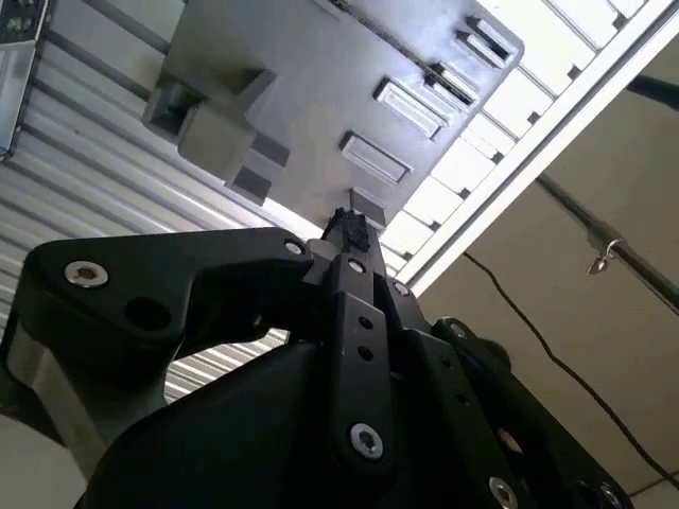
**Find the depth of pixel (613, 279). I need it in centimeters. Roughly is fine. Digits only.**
143

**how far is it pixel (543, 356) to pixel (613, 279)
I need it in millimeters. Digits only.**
401

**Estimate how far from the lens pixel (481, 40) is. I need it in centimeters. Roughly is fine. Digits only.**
28

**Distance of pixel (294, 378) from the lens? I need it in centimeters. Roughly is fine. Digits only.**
8

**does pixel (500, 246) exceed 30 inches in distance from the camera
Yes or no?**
yes

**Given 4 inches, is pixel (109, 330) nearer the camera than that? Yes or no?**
yes

